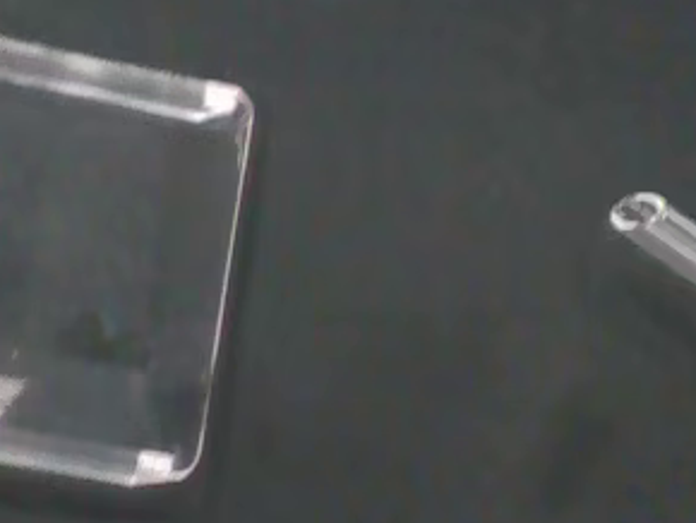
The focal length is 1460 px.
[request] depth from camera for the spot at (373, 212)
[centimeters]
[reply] 34.6 centimeters
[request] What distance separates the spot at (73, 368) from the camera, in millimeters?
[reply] 313 millimeters
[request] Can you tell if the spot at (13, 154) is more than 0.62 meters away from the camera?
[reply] no
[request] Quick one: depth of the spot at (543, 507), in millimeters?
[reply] 326 millimeters
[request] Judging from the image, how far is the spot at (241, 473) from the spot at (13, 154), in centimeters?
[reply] 8.9 centimeters
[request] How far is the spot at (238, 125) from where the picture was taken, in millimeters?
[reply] 346 millimeters
